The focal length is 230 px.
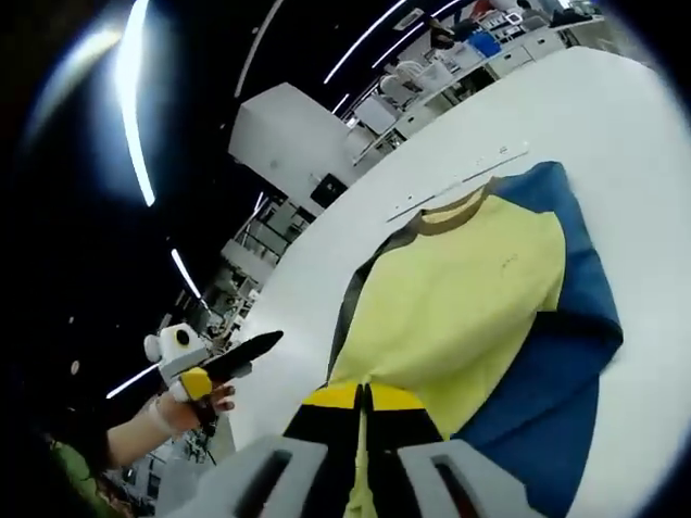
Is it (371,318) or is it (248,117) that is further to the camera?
(248,117)

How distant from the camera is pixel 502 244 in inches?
6.40

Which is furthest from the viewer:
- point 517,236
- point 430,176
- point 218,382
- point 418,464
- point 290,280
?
point 290,280

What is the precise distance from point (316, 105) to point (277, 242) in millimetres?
4065

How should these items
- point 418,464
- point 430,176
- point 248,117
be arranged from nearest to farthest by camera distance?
point 418,464 < point 430,176 < point 248,117

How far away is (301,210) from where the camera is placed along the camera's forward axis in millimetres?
3664

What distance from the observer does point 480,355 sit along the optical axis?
11.7cm

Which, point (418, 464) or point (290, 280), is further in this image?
point (290, 280)

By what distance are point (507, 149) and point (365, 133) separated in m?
2.40

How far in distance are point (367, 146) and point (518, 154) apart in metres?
2.39

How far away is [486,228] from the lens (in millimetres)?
191

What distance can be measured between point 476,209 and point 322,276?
411 mm

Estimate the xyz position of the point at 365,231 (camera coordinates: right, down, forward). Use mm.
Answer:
(44, -60, 505)

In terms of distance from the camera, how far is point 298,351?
1.291ft

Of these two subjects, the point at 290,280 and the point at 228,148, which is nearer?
the point at 290,280

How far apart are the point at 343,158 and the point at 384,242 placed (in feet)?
9.01

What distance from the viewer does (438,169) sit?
0.39 metres

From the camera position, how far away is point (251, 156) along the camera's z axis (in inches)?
118.46

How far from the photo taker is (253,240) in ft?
19.85

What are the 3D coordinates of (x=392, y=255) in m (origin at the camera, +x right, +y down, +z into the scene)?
(0.061, -0.004, 0.291)

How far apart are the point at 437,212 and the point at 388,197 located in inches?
10.33

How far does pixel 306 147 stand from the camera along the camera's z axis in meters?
2.58

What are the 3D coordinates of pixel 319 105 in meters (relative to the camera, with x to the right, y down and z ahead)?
(-0.414, -2.315, 2.883)
